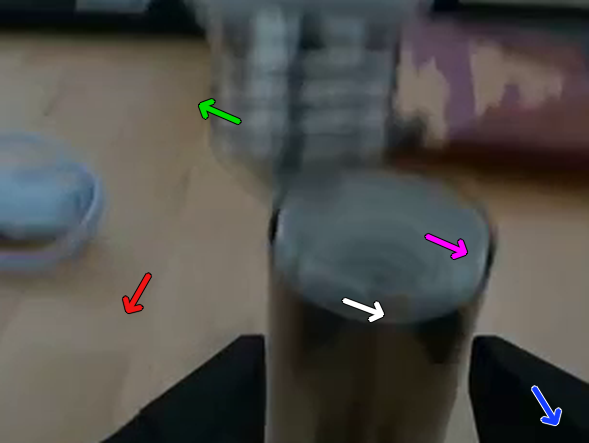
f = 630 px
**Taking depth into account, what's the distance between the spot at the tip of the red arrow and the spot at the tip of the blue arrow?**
6.4 inches.

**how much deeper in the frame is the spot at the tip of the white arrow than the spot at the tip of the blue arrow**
0.8 inches.

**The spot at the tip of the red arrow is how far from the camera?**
8.2 inches.

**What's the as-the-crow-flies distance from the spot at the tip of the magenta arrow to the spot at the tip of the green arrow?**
10.6 inches.

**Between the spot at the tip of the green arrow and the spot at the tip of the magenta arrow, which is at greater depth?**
The spot at the tip of the green arrow.

